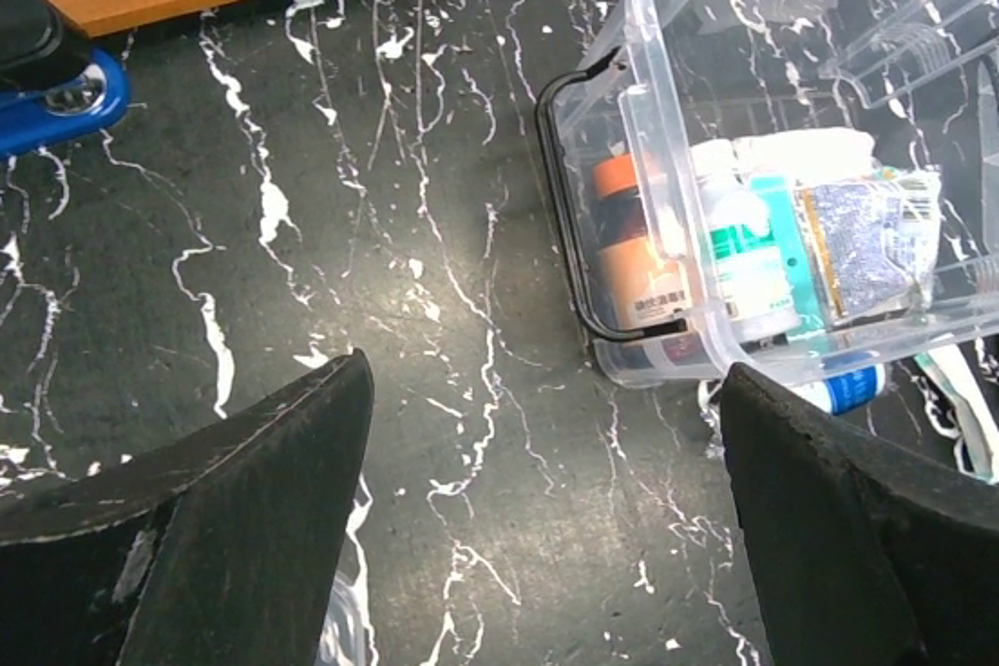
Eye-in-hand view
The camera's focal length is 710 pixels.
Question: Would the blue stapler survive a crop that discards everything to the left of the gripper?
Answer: No.

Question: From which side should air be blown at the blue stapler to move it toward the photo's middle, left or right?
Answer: Left.

